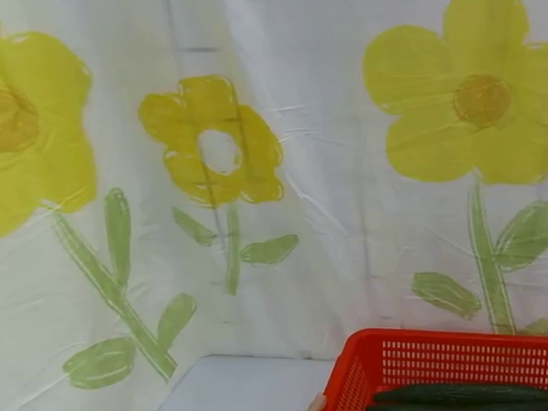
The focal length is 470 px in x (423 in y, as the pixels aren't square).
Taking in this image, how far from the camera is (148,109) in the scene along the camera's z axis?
647mm

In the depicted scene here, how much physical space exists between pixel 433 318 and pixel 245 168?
13.96 inches

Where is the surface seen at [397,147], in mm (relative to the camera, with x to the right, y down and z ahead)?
(146, -80, 571)

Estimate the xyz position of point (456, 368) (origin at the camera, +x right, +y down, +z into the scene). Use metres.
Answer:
(0.247, 0.256, 0.610)

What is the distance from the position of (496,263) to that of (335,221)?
0.779 ft

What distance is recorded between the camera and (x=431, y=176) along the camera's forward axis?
0.57 metres

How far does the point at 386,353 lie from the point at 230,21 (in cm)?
50.3

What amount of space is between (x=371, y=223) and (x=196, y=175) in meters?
0.23

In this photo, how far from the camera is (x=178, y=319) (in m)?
0.77

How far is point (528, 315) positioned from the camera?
0.61 meters

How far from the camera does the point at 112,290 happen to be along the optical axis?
2.107 ft

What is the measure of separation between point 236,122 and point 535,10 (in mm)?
372

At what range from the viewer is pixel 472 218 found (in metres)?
0.57

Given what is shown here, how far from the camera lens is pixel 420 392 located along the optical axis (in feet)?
2.06

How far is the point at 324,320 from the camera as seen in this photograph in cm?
74.0

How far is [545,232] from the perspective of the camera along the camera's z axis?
0.55 m

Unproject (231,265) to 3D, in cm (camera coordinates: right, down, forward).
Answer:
(-5.8, 9.6, 71.8)
